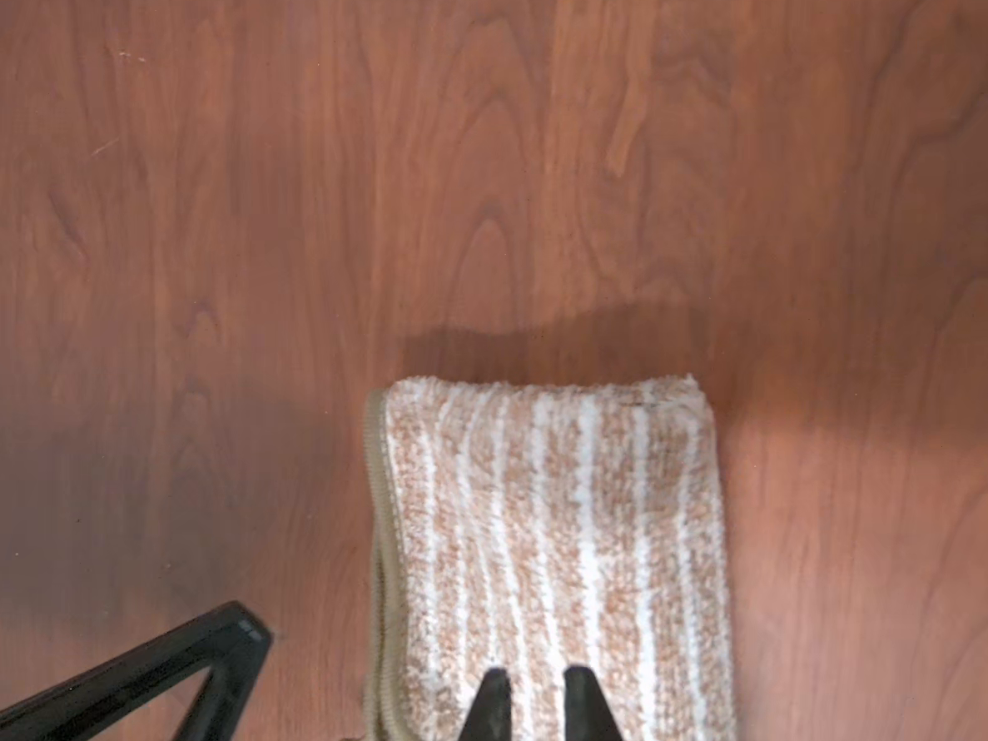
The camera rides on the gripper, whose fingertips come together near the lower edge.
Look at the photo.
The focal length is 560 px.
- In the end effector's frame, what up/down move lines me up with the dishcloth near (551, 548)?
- 1.0 inches down.
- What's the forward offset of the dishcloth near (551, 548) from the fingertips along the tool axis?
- 2.6 inches.
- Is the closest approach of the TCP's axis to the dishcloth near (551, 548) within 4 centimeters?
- Yes.
